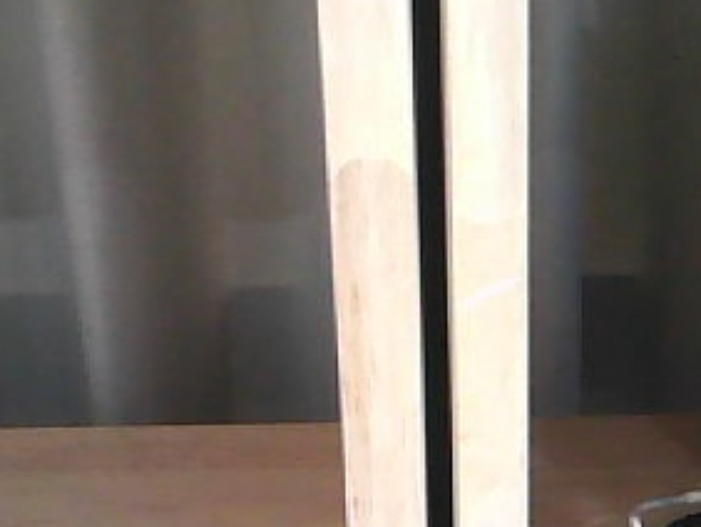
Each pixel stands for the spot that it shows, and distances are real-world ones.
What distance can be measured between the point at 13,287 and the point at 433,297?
44.7 centimetres

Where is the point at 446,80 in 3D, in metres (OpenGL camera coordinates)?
(0.020, 0.037, -0.252)

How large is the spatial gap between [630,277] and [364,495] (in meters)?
0.402

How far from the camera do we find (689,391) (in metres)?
0.642

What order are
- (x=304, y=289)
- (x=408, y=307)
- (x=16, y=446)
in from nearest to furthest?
(x=408, y=307) → (x=16, y=446) → (x=304, y=289)

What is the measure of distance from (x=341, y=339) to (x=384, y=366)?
1.1 cm

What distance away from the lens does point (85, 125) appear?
2.112ft

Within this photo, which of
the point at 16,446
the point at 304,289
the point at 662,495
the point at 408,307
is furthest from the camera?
the point at 304,289

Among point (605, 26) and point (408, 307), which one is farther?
point (605, 26)

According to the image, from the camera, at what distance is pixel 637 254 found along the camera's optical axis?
0.642 m

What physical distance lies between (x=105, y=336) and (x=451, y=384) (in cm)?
43.5

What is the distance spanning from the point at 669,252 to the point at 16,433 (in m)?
0.343

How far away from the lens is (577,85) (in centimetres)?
61.8

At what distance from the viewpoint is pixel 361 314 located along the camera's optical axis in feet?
0.863

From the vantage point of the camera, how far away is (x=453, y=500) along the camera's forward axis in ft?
0.931

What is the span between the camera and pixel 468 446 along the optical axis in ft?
0.909

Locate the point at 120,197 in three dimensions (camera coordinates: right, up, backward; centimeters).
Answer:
(-11.8, 3.4, -65.7)

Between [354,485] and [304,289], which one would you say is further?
[304,289]

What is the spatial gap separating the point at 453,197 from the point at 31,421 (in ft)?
1.601

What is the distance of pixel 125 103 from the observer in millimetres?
641

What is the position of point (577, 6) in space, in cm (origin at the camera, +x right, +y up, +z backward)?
(11.3, 12.8, -60.6)

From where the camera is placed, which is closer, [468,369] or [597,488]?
[468,369]

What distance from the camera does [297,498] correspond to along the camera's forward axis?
530 millimetres
